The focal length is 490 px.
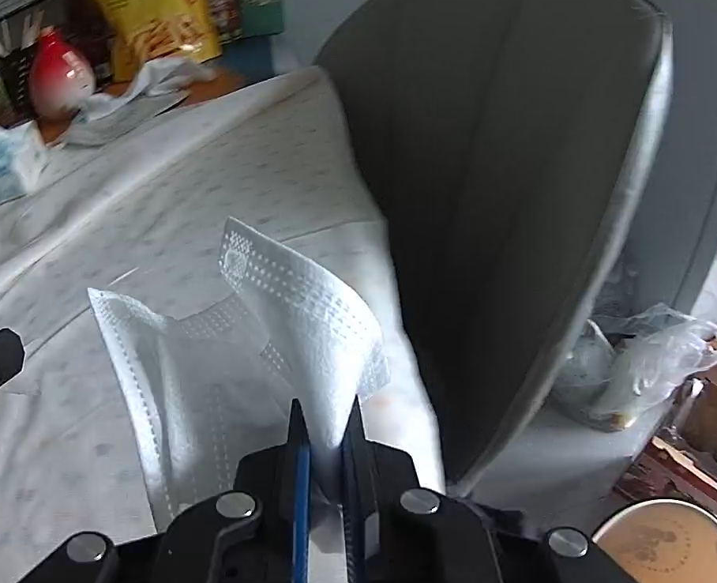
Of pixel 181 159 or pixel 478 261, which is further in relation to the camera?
pixel 478 261

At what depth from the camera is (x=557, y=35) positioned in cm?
36.8

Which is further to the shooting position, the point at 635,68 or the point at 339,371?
the point at 635,68

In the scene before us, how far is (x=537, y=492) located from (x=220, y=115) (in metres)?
0.883

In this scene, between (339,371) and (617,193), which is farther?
(617,193)

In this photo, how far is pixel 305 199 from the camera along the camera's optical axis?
368 millimetres

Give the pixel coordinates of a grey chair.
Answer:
[501,179]

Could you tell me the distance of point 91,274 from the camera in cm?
31.9

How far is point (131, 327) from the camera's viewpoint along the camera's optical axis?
0.463ft

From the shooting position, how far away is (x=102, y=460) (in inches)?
8.13

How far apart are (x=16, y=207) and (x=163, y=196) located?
0.160m

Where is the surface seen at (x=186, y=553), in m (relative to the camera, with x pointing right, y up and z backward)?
(-0.025, -0.040, -0.063)

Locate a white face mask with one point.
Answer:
[240,337]

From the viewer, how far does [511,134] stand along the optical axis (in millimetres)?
426

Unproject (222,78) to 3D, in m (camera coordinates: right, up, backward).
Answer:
(-0.194, 0.311, -0.641)

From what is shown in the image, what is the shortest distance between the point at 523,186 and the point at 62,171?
480mm

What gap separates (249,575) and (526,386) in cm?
33.7

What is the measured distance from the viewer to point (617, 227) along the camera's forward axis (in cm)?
28.7

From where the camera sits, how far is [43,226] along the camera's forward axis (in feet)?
1.197

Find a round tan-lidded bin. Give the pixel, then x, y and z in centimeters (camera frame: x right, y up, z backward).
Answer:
[674, 566], at (44.7, -37.7, -48.5)
